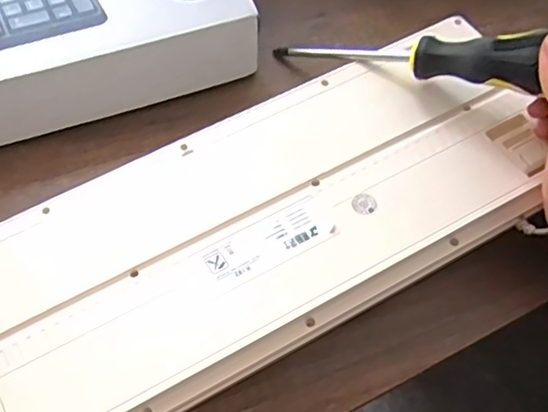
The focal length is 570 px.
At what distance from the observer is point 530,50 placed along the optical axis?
1.049 feet

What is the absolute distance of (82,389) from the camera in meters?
0.258

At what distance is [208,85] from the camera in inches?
15.05

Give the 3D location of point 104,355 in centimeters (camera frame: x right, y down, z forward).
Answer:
(-8.4, 7.3, 26.7)

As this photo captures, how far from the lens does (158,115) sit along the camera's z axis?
1.234ft

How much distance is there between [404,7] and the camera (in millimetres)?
450

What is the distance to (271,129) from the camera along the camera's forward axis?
0.347 meters

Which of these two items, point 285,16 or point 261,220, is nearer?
point 261,220

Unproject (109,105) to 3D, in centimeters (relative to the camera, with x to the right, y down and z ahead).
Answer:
(-10.5, -6.3, 36.0)

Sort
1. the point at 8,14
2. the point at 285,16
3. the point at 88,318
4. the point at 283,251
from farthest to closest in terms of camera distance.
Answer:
the point at 285,16, the point at 8,14, the point at 283,251, the point at 88,318

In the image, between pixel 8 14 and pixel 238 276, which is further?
pixel 8 14

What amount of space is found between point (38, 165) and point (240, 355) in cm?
17.8

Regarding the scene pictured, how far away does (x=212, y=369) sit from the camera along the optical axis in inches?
10.85

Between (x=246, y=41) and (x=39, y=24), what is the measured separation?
0.128 m

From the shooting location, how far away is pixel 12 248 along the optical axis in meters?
0.293

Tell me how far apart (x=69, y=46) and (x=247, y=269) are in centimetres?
17.6

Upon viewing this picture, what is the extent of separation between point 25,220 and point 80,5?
14.1 centimetres

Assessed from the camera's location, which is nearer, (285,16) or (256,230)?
(256,230)

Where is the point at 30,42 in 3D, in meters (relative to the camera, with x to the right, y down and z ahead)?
(-0.147, -0.098, 0.339)

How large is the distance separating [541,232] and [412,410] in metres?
0.829

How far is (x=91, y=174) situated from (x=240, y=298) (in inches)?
5.16

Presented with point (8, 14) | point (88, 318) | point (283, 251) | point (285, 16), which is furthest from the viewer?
point (285, 16)

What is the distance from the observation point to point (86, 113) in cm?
35.7
